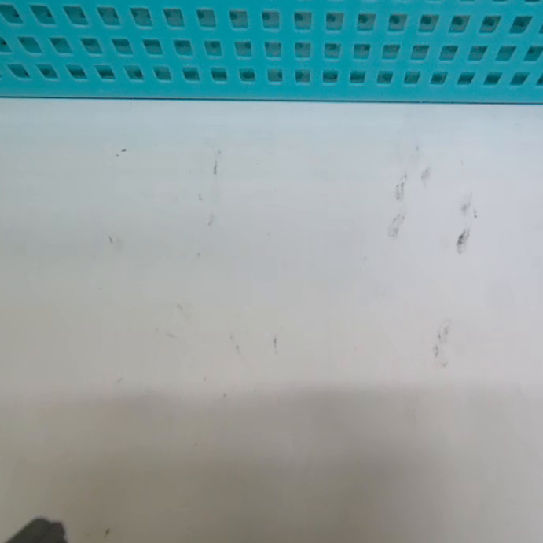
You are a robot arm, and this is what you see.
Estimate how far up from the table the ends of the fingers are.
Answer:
Approximately 4.9 centimetres.
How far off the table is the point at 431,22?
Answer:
Approximately 4.2 centimetres.
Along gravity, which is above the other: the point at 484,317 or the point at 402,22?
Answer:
The point at 402,22.
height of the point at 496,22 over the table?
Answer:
Approximately 4.3 centimetres.
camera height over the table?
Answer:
Approximately 15.6 centimetres.
